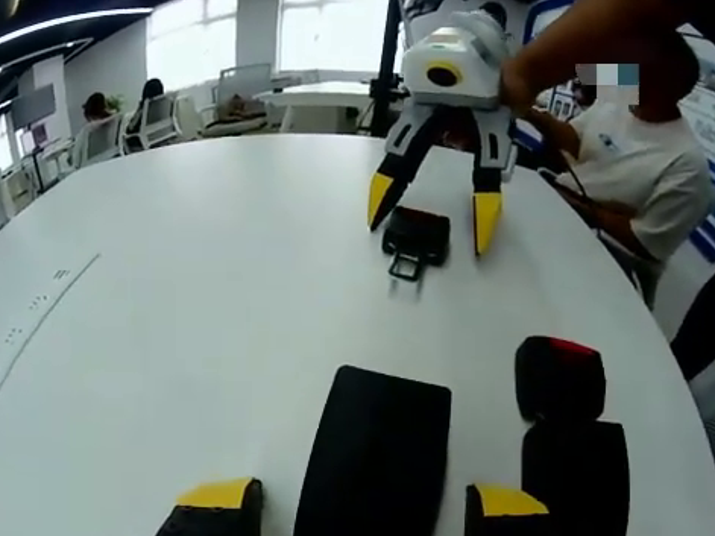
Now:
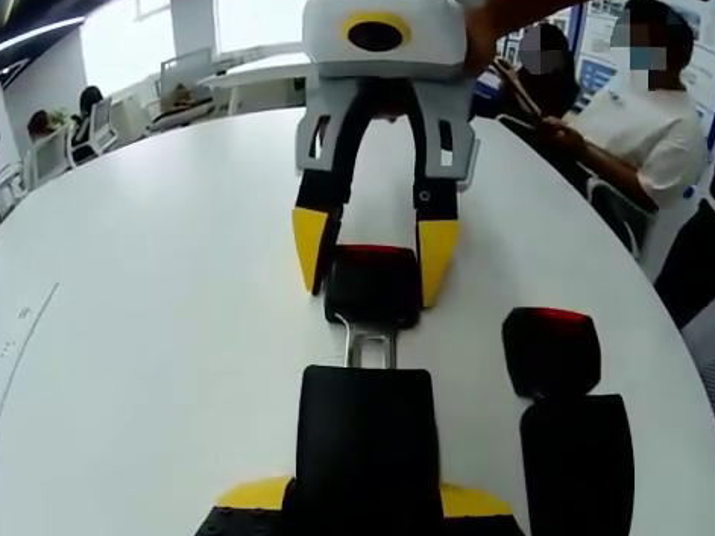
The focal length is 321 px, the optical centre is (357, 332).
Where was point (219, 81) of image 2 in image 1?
[275, 98]
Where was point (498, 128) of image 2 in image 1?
[536, 178]
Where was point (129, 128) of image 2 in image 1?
[183, 128]
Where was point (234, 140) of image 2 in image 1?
[286, 155]
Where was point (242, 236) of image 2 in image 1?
[283, 241]
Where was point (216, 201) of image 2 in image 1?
[262, 206]
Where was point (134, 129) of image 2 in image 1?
[186, 131]
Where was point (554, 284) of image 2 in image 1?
[570, 323]
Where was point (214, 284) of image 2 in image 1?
[252, 278]
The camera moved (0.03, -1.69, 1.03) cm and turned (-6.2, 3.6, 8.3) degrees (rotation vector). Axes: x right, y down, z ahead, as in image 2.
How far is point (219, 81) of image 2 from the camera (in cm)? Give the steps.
Same point in image 1: (275, 98)
Lens distortion: too large to triangulate
Estimated depth ≈ 137.7 cm
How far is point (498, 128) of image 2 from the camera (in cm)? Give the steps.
Same point in image 1: (536, 178)
Lens distortion: too large to triangulate
Estimated depth ≈ 46.7 cm
